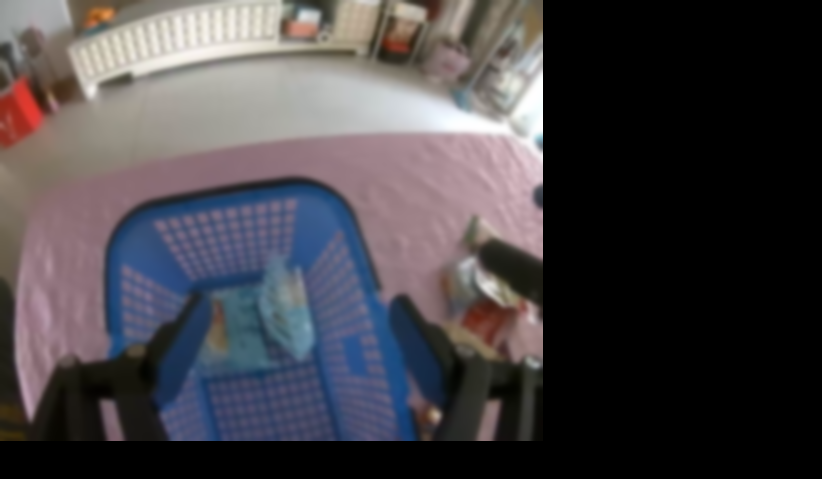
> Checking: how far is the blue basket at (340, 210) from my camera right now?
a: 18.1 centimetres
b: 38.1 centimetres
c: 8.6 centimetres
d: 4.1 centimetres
a
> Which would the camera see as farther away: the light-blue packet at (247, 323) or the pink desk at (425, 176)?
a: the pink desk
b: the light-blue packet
a
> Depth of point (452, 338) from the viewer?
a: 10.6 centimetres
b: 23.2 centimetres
b
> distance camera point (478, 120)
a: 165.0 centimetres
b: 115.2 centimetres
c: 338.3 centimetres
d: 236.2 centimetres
b
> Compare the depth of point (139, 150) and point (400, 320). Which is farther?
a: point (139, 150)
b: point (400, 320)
a
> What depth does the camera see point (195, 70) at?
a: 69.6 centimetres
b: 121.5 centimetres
b
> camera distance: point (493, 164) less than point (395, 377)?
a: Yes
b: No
b
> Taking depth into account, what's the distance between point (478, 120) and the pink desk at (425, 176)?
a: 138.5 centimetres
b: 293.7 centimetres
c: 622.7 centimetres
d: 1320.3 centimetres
a
